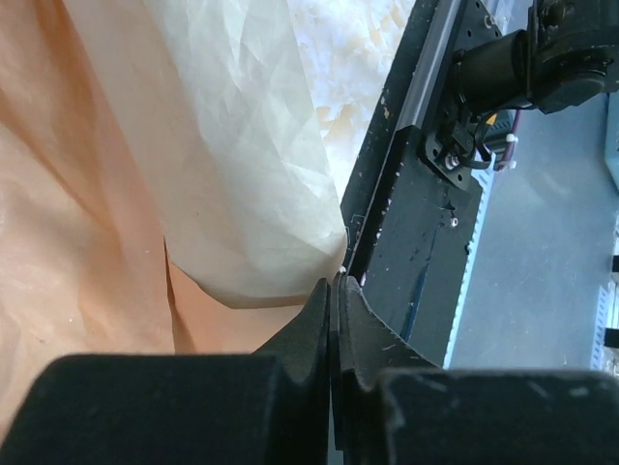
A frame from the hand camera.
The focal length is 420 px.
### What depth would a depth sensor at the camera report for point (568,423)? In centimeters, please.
2.9 cm

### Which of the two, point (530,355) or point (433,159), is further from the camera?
Point (530,355)

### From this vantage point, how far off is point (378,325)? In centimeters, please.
10.0 cm

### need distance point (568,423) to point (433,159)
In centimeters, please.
34.1 cm

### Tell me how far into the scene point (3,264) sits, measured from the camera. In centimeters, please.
16.0 cm

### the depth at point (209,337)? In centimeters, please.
20.3 cm

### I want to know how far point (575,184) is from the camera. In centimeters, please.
56.3 cm

